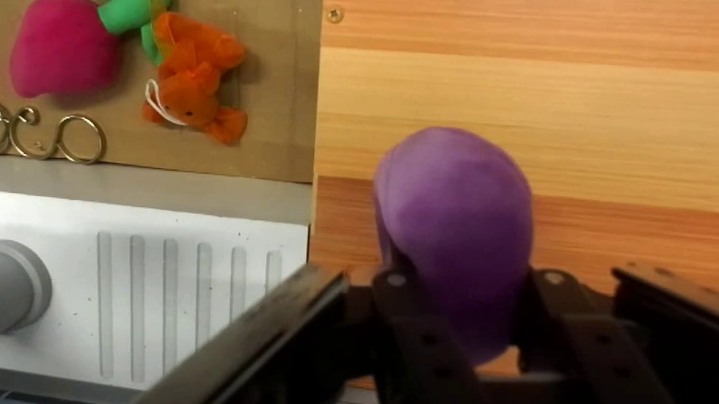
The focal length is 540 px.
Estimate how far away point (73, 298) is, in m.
0.30
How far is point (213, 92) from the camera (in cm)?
33.3
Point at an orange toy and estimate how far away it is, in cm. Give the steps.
Position in the image: (202, 50)
Opposite edges: (193, 126), (205, 24)
Apparent size = sqrt((205 - 193)^2 + (126 - 24)^2) = 103 px
True size: about 6.3 cm
Distance from the camera = focal length * true size / apparent size = 540 * 6.3 / 103 = 33.0 cm
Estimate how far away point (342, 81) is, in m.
0.25
